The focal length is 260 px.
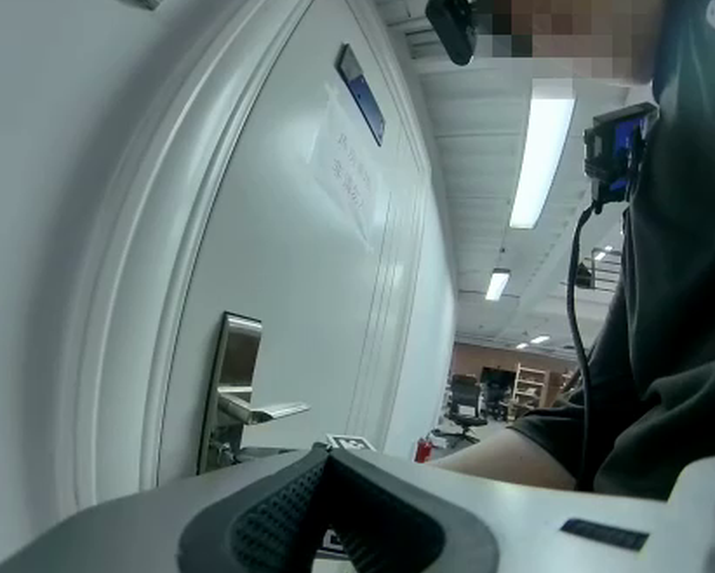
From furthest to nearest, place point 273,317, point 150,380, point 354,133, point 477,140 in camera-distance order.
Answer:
point 477,140 > point 354,133 > point 273,317 > point 150,380

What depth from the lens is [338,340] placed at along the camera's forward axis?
2.051 ft

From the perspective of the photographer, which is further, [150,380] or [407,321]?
[407,321]

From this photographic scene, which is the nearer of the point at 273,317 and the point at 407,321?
the point at 273,317

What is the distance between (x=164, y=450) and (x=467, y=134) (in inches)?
80.69

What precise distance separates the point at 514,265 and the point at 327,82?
3.452 metres

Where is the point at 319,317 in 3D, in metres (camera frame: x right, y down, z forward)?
(-0.080, 0.065, 0.542)

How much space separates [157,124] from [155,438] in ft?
1.103

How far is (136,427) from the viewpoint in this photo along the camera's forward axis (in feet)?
0.626

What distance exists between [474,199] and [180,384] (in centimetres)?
248.9

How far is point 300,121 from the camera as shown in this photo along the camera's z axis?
17.12 inches

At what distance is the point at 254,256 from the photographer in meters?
0.368

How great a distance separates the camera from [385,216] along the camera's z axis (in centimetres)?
86.1

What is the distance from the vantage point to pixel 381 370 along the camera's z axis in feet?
3.114

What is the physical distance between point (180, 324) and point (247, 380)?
5.27 inches

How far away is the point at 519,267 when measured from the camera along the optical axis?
3.246 meters

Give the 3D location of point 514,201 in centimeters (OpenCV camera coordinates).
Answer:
(102.4, -57.4, 160.9)

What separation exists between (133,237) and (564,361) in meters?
6.642

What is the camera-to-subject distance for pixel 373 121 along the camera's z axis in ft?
2.338

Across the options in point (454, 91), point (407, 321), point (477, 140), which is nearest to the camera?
point (407, 321)

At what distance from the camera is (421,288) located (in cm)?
155.7

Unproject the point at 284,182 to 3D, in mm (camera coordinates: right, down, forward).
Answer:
(-117, -174, 413)
